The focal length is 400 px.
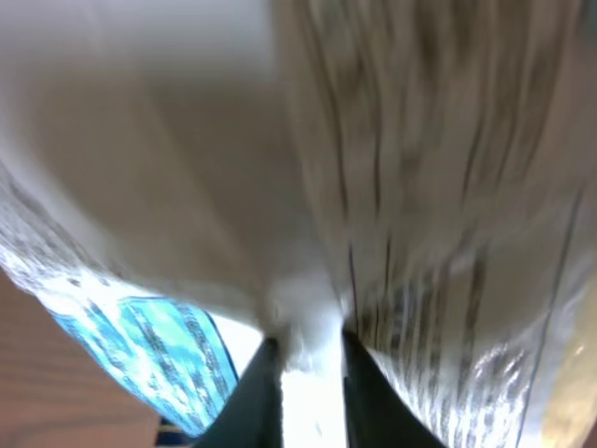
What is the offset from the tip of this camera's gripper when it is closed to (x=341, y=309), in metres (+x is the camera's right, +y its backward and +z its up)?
(0.011, -0.010, 0.012)

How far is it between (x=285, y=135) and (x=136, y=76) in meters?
0.032

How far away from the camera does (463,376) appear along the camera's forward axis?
123 mm

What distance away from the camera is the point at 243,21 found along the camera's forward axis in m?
0.073

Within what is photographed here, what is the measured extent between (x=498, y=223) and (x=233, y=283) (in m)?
0.067

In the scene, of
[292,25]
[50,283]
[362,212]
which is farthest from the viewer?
[50,283]

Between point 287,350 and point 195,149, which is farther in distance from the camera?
point 287,350

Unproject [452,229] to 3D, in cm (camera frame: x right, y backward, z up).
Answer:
(3.7, -9.7, -0.1)

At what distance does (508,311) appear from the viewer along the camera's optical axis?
0.111 m

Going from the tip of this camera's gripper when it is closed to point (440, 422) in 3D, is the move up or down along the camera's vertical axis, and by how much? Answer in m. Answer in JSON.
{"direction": "down", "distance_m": 0.029}

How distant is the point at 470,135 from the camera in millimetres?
84

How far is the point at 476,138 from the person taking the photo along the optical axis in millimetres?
85

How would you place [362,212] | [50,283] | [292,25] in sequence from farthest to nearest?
[50,283]
[362,212]
[292,25]

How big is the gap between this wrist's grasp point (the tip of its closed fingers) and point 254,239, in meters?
0.033

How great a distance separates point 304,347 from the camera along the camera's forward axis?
0.362 ft

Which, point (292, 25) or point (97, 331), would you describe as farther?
point (97, 331)

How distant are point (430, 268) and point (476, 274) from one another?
13 mm

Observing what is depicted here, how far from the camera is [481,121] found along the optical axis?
0.271 ft

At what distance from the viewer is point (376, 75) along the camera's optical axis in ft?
0.259

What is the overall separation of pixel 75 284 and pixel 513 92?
11.8 cm

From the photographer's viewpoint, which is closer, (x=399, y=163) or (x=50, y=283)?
(x=399, y=163)

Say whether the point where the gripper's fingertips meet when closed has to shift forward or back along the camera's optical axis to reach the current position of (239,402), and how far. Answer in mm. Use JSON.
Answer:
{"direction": "back", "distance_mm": 29}

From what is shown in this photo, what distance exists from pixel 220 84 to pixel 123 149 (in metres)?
0.027

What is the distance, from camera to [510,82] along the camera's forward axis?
0.078 metres

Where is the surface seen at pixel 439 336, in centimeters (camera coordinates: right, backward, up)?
(4.0, -11.3, -3.2)

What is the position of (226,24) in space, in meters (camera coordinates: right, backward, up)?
(-0.013, -0.073, 0.037)

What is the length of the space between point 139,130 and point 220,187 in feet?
0.069
